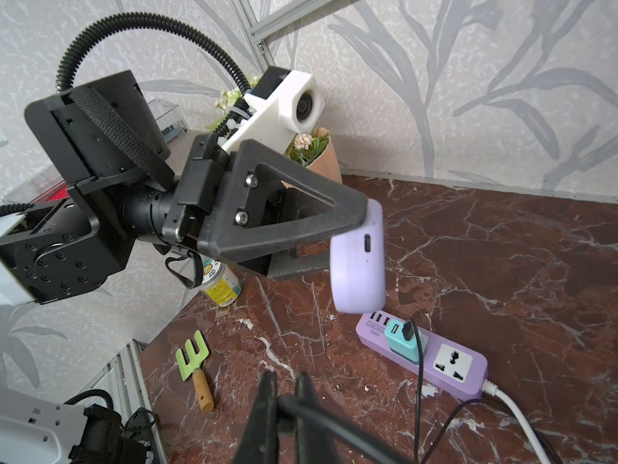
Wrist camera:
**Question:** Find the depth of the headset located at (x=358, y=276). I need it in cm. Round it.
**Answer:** approximately 13 centimetres

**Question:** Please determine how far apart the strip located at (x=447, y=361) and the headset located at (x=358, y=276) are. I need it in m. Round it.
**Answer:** approximately 0.29 metres

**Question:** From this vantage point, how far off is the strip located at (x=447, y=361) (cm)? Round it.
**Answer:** approximately 34 centimetres

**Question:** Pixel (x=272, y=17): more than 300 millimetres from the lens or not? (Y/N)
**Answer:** Y

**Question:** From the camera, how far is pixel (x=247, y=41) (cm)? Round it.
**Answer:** approximately 68 centimetres

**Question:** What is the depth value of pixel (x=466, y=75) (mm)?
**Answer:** approximately 470 millimetres

